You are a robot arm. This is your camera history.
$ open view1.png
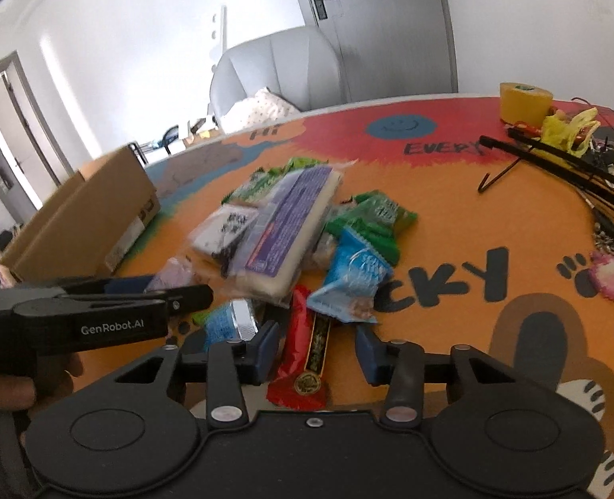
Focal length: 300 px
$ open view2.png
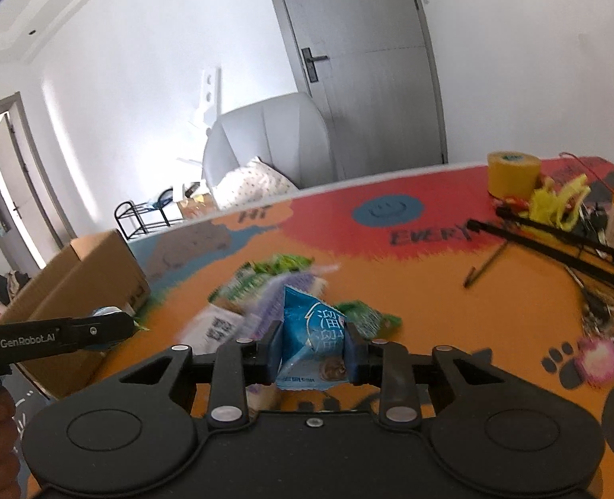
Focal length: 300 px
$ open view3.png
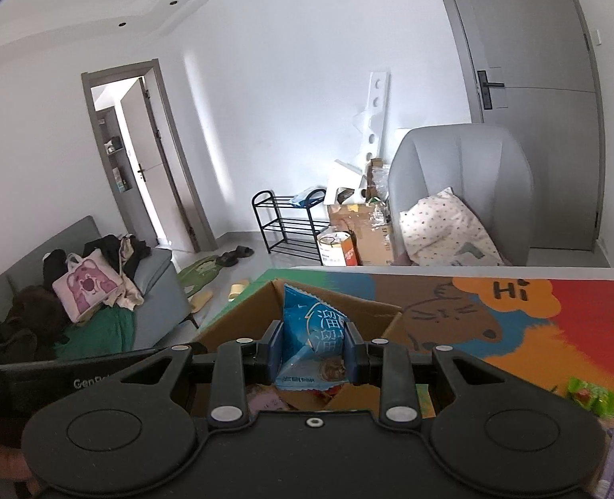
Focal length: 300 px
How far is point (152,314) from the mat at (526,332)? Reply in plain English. Around 64.7 in, point to point.
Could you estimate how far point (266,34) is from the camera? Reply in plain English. The depth is 70.4 in.
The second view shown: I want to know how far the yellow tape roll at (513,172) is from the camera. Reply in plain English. About 12.0 in from the camera.
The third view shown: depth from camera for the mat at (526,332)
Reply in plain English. Maybe 10.5 in.
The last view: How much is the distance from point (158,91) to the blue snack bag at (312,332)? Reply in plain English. Approximately 119.1 in.
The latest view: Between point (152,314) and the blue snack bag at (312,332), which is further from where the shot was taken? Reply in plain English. Point (152,314) is deeper.
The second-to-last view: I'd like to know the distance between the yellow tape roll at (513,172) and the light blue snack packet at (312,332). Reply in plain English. Roughly 13.4 in.
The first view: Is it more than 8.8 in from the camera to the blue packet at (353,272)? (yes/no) no
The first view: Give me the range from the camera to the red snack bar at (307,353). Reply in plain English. I'd say 4.9 in.
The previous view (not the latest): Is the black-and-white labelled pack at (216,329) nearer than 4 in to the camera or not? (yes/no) no
